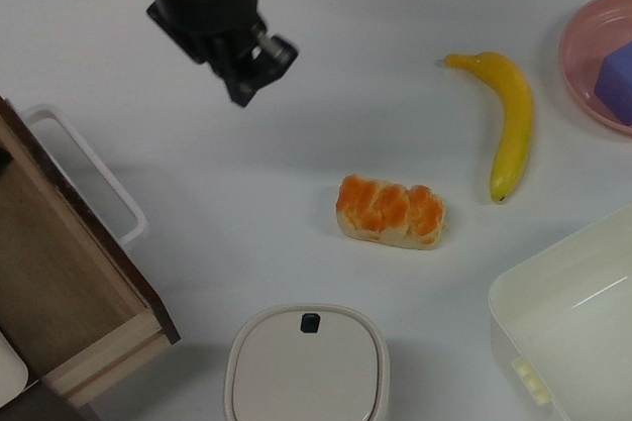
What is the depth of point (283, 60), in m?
0.684
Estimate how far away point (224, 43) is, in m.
0.676
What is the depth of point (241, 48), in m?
0.685
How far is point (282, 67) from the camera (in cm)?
68.4
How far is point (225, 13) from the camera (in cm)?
63.2
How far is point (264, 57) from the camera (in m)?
0.691
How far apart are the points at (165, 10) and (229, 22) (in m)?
0.045
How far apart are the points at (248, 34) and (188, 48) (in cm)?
8.9
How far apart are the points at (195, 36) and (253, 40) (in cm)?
5.2
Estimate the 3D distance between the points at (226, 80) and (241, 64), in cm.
3.4
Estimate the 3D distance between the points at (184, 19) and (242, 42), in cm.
5.2
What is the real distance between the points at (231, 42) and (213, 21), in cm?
4.8
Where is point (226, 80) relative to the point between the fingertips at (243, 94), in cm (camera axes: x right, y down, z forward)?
-0.7, -0.5, -3.3
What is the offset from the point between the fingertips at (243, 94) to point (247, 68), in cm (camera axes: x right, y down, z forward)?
1.5, -1.1, -5.2
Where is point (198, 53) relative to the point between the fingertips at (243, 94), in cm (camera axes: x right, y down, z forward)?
-2.5, -2.3, -5.1
